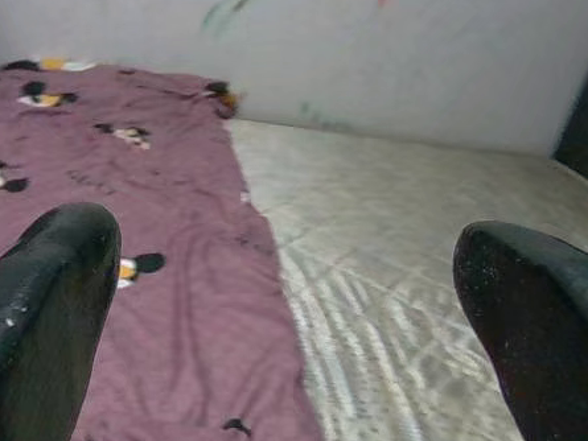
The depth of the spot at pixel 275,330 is 0.679 meters.
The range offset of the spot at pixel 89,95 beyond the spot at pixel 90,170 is 0.259 meters.
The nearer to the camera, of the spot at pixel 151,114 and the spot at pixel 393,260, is the spot at pixel 393,260.
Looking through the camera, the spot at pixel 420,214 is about 1.167 meters away.
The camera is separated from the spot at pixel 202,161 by 1.095 meters.
